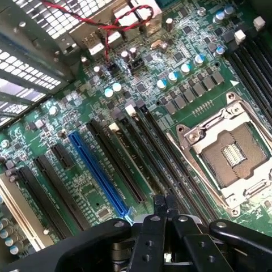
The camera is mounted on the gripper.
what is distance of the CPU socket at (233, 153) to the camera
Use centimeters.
About 20.3 cm.

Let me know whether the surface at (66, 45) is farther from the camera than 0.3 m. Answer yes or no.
No.

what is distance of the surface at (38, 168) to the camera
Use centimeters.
About 21.0 cm.

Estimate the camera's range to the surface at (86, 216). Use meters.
About 0.218 m.

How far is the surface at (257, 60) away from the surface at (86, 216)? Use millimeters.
About 218 mm.

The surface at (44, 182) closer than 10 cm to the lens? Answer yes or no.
No.

